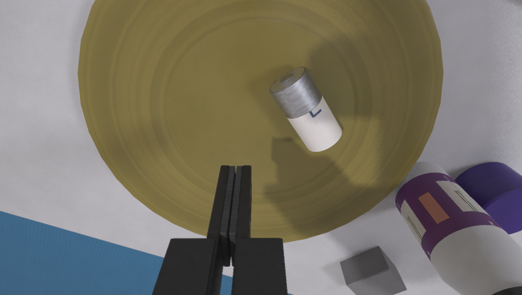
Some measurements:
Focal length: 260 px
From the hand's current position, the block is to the right.
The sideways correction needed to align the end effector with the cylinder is 0.18 metres to the right.
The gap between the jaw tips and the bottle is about 0.14 metres.
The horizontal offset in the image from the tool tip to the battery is 0.04 metres to the right.
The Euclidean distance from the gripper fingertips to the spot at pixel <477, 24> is 0.17 metres.
